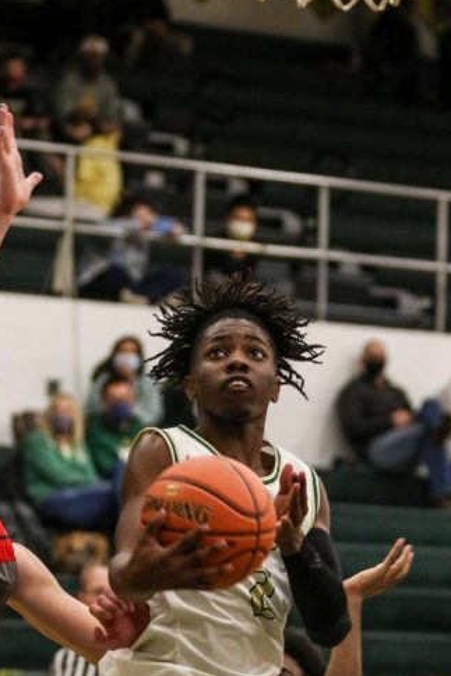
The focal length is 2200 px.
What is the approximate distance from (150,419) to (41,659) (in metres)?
1.80

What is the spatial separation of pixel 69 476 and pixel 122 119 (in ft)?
15.7

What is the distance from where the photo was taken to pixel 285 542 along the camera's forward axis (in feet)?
17.4

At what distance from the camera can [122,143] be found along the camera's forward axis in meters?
15.7

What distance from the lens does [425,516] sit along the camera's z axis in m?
14.2

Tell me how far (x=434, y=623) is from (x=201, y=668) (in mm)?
8454

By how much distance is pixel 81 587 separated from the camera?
9157 mm

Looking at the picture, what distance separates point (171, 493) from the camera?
4.99 metres

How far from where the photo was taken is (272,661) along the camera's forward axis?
5.47m

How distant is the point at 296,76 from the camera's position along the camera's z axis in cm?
1904

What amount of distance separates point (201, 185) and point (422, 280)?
3.07 metres

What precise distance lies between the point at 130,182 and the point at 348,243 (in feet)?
6.34

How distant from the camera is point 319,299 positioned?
15.2 meters

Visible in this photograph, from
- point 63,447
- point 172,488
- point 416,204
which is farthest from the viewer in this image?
point 416,204

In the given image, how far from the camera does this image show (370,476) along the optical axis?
14.6 m

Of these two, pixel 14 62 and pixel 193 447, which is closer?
pixel 193 447

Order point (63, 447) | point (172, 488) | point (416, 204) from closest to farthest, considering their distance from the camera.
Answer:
point (172, 488) < point (63, 447) < point (416, 204)

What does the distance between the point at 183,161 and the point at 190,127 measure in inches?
101

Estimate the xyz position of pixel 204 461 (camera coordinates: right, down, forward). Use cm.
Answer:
(-5, 28, 506)

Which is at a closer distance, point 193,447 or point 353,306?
point 193,447

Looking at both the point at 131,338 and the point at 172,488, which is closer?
the point at 172,488

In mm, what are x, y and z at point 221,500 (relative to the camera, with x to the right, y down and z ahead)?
(-9, 365, 4936)

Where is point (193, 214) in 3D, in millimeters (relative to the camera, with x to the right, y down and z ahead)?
(-225, -867, 15524)
